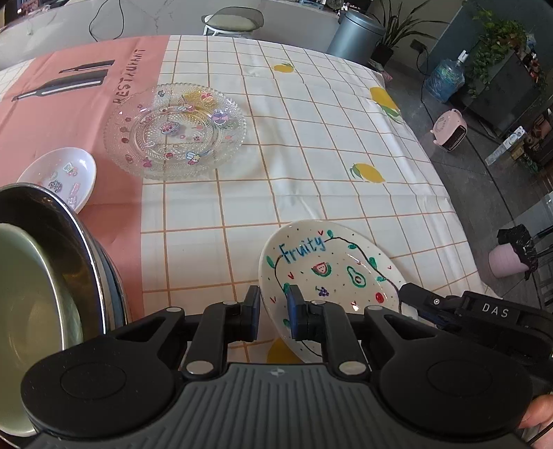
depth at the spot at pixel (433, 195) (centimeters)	32
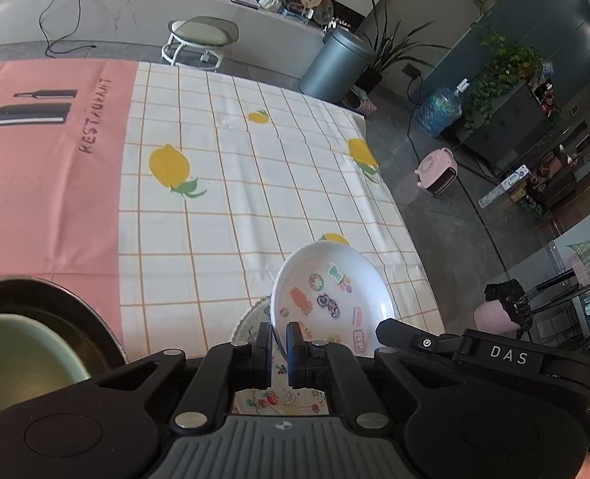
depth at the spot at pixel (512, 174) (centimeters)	283
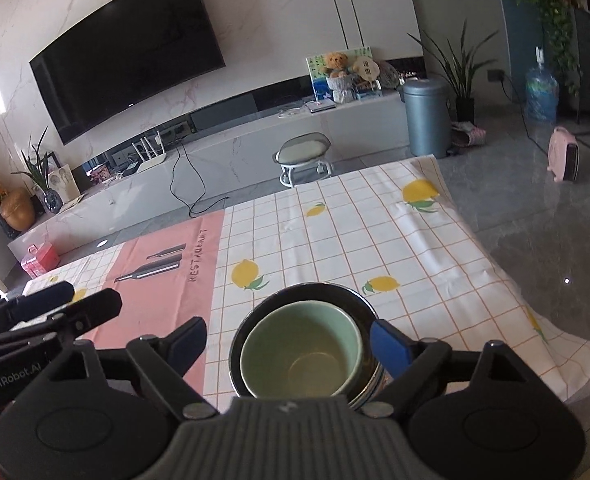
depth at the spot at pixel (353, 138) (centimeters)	159
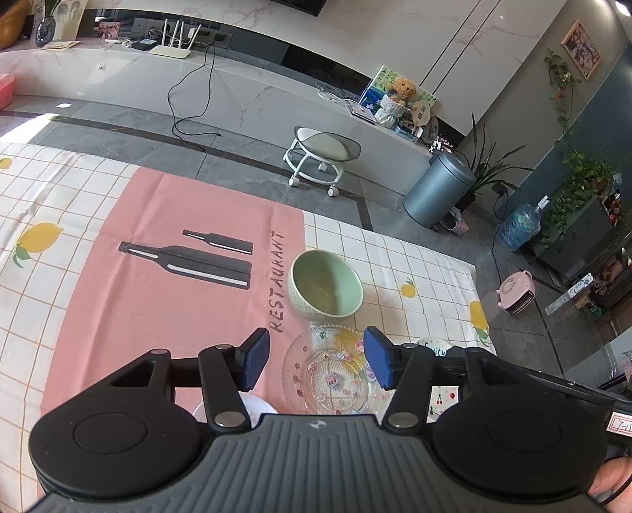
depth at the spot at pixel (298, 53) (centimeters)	126
